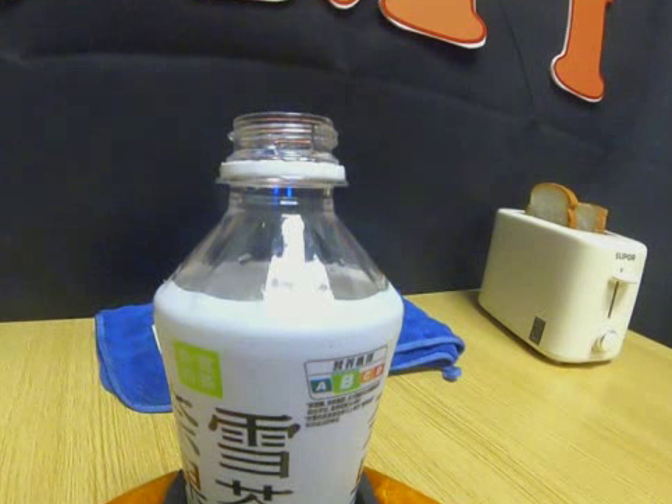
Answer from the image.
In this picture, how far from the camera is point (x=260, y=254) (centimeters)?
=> 9.2 centimeters
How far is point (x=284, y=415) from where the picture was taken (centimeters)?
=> 8.4 centimeters
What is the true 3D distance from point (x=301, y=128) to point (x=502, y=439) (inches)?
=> 12.2 inches
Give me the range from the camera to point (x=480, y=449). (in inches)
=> 11.3 inches
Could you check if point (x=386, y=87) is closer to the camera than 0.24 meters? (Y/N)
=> N
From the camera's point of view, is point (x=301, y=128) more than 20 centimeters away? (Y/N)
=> N
